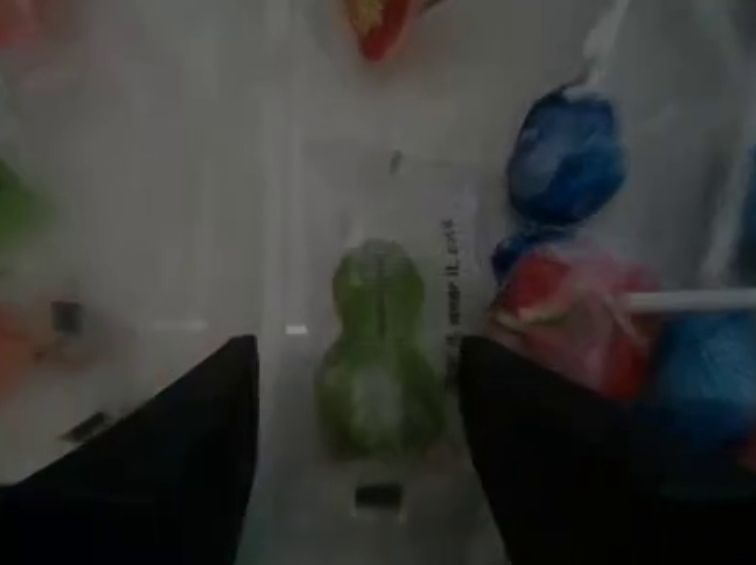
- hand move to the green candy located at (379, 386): right 0.1 inches, down 0.3 inches and forward 0.1 inches
